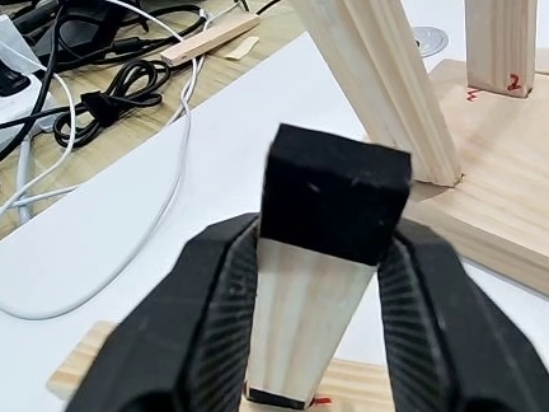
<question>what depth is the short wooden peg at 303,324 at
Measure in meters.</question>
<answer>Looks like 0.111 m.</answer>
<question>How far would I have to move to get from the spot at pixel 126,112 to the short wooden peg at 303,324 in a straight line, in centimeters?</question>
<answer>It's about 36.2 cm.</answer>
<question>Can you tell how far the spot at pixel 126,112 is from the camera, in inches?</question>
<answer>Close to 16.2 in.</answer>
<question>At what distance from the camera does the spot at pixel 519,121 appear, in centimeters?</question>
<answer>The spot at pixel 519,121 sits about 20.9 cm away.</answer>
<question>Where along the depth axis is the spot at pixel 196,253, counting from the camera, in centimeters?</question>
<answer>I'd estimate 7.8 cm.</answer>
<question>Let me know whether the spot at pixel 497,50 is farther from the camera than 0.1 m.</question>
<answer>Yes.</answer>
